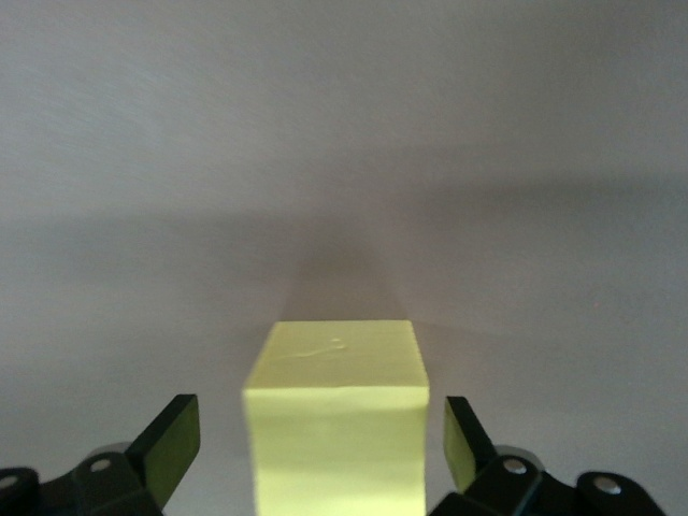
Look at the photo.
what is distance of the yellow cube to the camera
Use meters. 0.138 metres.
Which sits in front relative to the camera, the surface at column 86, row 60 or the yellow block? The yellow block.
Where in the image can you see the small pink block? There isn't a small pink block in this view.
